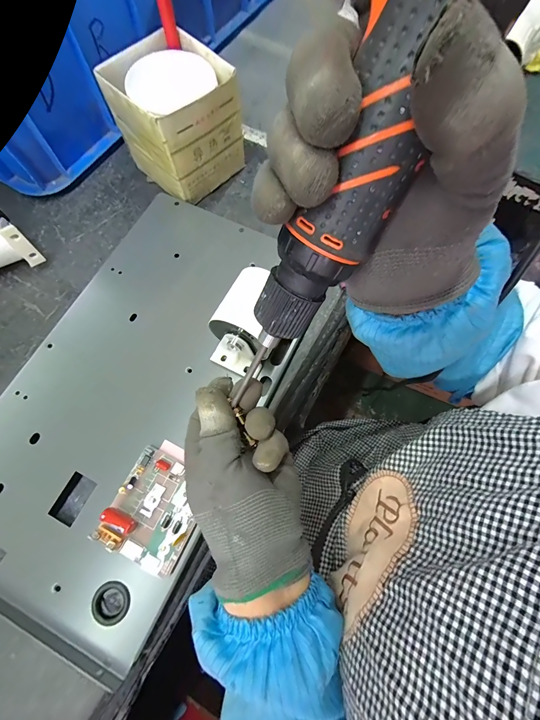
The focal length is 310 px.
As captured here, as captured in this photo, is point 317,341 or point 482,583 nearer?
point 482,583

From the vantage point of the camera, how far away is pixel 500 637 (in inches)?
5.38

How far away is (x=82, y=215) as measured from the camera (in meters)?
0.40

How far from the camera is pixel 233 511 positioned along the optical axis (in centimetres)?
19.6

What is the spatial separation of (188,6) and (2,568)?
71.2 cm

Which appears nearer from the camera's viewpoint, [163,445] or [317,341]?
[163,445]

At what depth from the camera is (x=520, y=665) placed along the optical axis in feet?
0.42

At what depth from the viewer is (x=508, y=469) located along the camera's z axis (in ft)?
0.62

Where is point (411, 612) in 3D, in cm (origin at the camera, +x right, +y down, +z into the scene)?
(7.7, 13.7, 17.0)

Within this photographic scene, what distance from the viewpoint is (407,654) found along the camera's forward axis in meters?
0.16

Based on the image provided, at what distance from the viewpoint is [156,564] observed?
0.838ft

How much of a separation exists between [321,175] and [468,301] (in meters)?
0.14

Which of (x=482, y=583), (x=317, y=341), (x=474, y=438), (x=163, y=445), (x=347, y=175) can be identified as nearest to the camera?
(x=347, y=175)

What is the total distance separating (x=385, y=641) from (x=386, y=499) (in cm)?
9.4

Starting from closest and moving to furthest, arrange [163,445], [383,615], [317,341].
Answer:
1. [383,615]
2. [163,445]
3. [317,341]

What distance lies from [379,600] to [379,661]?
0.03 metres

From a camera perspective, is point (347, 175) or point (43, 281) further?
point (43, 281)

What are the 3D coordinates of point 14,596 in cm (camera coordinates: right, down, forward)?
(-20.8, 19.3, 25.6)

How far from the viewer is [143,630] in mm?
247

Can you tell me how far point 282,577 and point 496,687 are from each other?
0.361 ft

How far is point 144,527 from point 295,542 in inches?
5.32

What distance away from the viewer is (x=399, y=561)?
197 mm

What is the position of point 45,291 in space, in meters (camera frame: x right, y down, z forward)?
(-0.262, -0.080, 0.365)
